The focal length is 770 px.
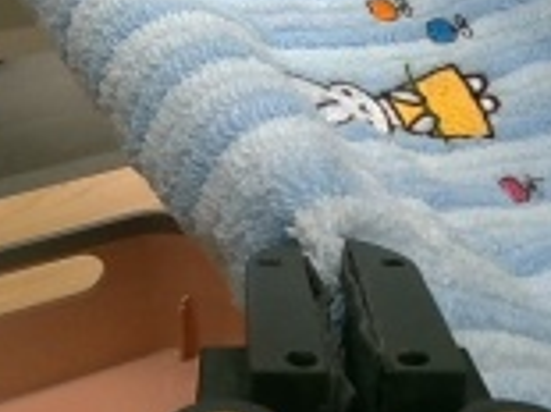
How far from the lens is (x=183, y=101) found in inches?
5.50

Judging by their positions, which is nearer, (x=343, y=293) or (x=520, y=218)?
(x=343, y=293)

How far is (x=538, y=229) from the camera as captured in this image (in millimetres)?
179

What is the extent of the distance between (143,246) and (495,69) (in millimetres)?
221

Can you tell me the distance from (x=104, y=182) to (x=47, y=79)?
1628mm

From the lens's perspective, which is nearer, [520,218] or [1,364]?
[520,218]

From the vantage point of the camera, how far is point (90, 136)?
1.83 m

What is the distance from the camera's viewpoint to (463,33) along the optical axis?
0.664 feet

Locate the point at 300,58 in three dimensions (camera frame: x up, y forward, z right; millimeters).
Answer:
(35, 189, 6)

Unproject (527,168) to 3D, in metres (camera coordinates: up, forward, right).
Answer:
(0.009, 0.187, 0.060)

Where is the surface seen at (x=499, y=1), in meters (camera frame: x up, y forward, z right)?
(0.053, 0.207, 0.058)

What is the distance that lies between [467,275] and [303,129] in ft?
0.16

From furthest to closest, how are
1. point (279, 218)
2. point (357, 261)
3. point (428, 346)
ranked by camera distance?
point (279, 218), point (357, 261), point (428, 346)

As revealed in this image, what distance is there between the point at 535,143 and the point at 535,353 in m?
0.06

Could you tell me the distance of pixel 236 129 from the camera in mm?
133

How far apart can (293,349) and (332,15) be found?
133mm

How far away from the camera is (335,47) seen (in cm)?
19.4

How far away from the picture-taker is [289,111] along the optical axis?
0.14 m

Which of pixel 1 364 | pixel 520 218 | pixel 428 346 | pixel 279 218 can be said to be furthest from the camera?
pixel 1 364

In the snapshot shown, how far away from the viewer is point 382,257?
10.7 centimetres

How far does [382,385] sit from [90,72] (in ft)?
0.36

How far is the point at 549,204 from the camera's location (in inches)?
7.22

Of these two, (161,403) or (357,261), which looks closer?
(357,261)
